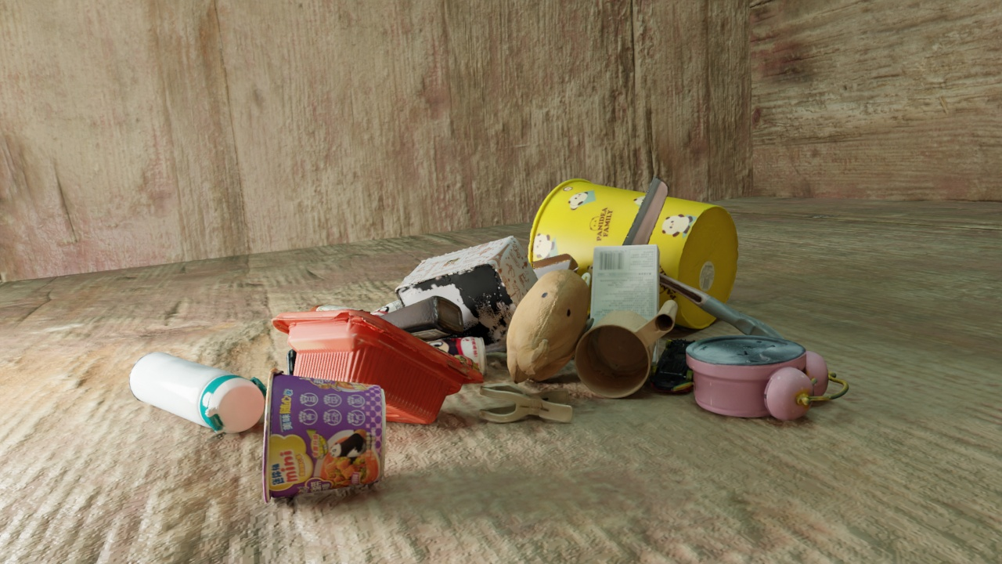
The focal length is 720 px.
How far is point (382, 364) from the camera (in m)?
0.699
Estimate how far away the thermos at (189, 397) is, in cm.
84.2
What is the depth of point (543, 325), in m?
0.756
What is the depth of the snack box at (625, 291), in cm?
92.3
